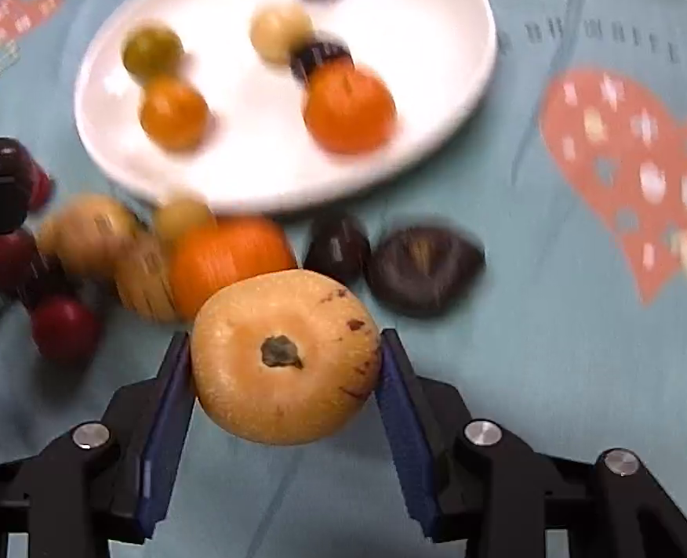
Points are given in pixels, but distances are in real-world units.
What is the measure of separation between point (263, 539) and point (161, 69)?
0.260 meters

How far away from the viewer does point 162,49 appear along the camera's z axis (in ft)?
0.824

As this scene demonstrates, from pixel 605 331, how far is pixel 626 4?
254 mm

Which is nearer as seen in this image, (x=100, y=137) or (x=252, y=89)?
(x=100, y=137)

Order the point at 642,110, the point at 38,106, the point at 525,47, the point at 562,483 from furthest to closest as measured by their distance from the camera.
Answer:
the point at 38,106
the point at 525,47
the point at 642,110
the point at 562,483

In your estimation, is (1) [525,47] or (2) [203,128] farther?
(1) [525,47]

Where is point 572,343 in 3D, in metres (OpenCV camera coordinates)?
(0.098, 0.029, 0.189)

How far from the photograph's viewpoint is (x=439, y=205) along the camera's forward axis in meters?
0.221

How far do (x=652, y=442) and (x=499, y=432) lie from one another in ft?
0.458

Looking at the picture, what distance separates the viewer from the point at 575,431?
0.570ft

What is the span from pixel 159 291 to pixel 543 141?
19.9 cm

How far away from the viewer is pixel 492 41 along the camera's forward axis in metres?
0.219

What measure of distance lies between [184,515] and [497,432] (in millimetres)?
146

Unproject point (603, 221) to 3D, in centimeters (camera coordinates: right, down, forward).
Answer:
(12.6, -2.4, 20.8)

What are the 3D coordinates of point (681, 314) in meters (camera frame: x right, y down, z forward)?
(0.158, 0.022, 0.184)

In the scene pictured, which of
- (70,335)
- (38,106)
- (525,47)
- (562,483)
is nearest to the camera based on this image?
(562,483)

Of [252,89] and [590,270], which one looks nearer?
[590,270]

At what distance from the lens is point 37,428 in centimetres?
19.0

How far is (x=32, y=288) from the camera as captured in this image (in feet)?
0.667

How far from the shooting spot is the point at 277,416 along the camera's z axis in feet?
0.338

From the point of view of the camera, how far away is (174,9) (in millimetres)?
299

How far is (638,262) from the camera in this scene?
198 mm

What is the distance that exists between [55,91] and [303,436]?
1.080 ft
